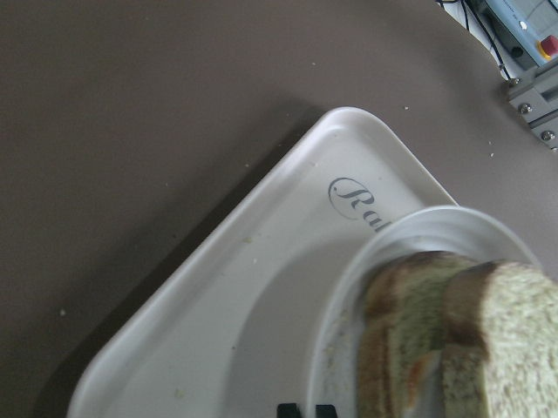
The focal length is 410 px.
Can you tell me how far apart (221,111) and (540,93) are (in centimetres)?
27.6

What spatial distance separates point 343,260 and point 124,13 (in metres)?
0.162

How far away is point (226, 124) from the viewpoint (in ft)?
0.665

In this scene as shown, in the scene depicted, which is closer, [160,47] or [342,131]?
[160,47]

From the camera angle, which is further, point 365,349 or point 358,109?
point 358,109

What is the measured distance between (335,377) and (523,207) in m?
0.223

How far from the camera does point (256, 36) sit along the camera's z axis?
232 millimetres

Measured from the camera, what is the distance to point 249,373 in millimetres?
168

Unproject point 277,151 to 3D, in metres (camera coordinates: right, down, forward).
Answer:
(-0.001, -0.032, 0.213)

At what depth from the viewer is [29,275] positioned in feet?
0.466

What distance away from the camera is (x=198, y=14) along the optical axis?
0.710ft

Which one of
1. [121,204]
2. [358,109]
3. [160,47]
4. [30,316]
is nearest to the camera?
[30,316]

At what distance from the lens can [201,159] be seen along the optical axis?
7.47 inches

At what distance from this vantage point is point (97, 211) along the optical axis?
16.0cm

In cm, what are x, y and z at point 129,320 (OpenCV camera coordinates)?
(-5.6, 4.1, 15.2)

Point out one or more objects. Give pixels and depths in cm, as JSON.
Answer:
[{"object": "plate", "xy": [383, 261], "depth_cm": 20.3}, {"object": "sandwich", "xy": [453, 339], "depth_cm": 16.6}]

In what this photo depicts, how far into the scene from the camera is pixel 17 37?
166mm

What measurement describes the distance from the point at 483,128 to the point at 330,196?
0.582 ft
